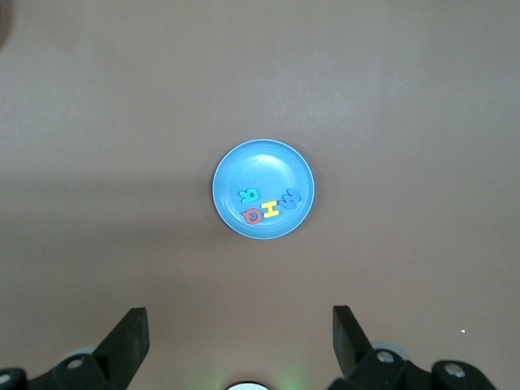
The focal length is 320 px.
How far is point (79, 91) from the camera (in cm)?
60.3
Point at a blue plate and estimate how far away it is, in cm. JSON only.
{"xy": [262, 180], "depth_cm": 62.5}
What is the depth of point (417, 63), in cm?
59.0
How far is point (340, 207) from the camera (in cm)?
64.1
